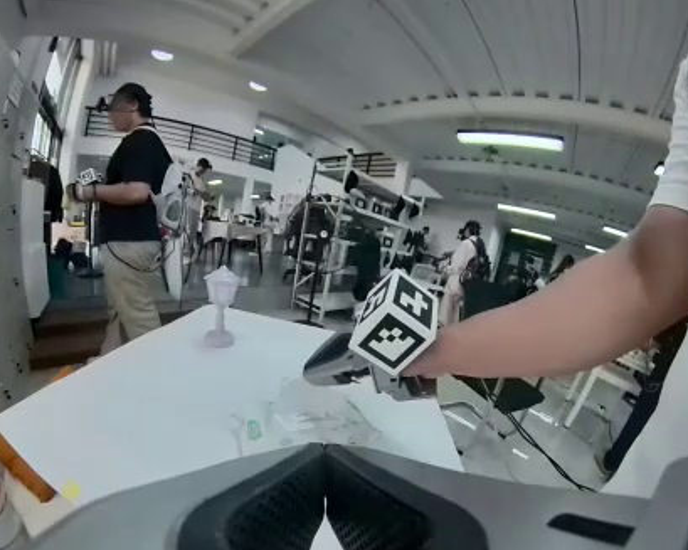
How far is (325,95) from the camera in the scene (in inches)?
123.56

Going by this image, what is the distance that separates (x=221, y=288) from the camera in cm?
53.1

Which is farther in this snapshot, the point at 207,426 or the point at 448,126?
the point at 448,126

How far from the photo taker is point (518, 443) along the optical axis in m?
1.462

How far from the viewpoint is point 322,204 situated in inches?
127.52

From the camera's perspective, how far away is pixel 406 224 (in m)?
4.164

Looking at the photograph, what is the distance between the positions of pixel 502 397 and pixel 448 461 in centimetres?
114.4

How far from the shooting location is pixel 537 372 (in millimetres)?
223

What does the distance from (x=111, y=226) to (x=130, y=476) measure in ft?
4.094

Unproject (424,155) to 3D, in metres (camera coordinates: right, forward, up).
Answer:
(1.462, 4.484, 2.189)

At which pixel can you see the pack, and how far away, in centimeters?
[290, 423], 30.9 centimeters

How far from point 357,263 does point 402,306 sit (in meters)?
3.167

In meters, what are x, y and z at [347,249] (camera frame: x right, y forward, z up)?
(0.048, 3.532, 0.349)

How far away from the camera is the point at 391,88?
2.783 m

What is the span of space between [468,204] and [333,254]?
3.757 m

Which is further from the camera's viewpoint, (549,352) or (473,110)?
(473,110)

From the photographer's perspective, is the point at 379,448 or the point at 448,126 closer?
the point at 379,448

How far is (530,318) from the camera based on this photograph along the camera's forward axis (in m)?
0.228
